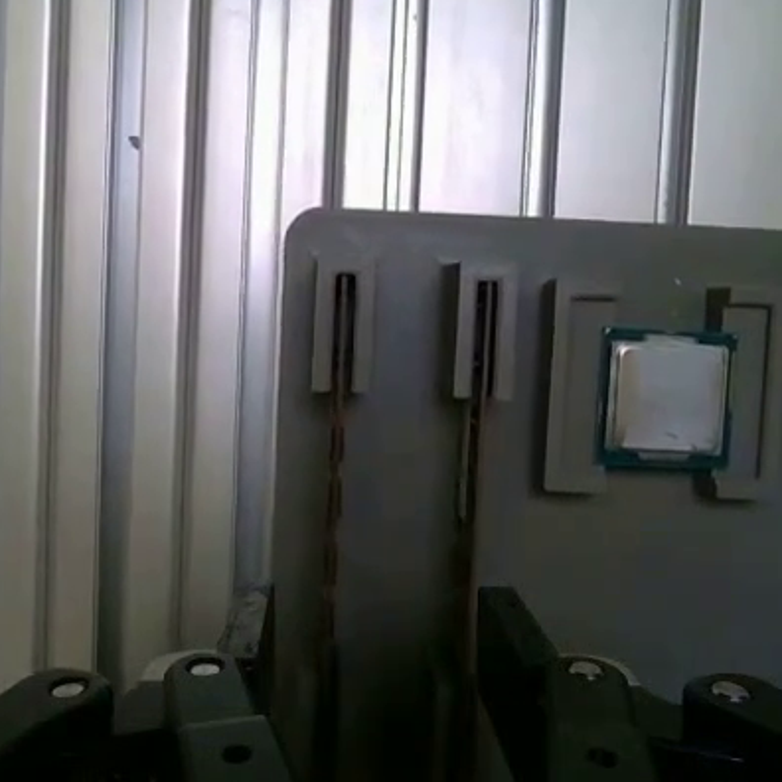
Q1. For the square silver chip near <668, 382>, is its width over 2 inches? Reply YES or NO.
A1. NO

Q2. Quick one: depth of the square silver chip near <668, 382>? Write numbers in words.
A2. eight inches

